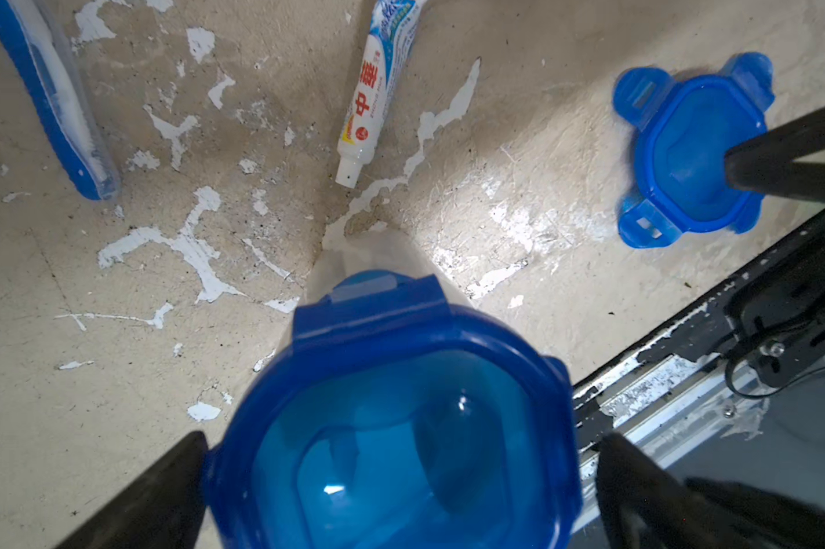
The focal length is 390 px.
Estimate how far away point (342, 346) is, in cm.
7.6
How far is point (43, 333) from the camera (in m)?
0.211
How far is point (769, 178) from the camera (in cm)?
12.1
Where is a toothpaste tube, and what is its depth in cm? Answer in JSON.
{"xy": [377, 85], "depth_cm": 19.3}
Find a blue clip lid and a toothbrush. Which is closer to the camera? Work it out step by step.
Blue clip lid: pixel (399, 435), depth ≈ 8.4 cm
Toothbrush: pixel (39, 73), depth ≈ 17.6 cm
Compare the depths: 8.4 < 17.6
Closer to the camera: blue clip lid
